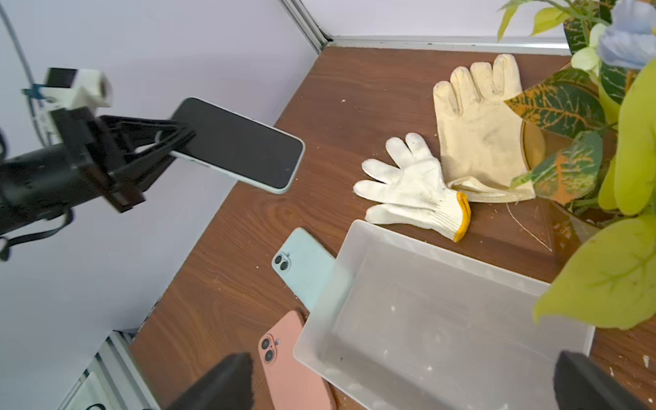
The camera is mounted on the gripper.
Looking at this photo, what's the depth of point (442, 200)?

The range from the camera to point (442, 200) is 16.1in.

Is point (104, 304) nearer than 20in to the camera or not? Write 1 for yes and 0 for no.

0

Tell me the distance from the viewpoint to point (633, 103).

Point (633, 103) has a depth from the camera of 4.1in.

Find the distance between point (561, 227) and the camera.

Relative to the camera, point (561, 227) sits at a depth of 13.0in.

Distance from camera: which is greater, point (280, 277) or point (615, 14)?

Checking point (280, 277) against point (615, 14), the farther from the camera turns out to be point (280, 277).

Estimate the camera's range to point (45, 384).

Looking through the camera, point (45, 384) is about 27.7in away.

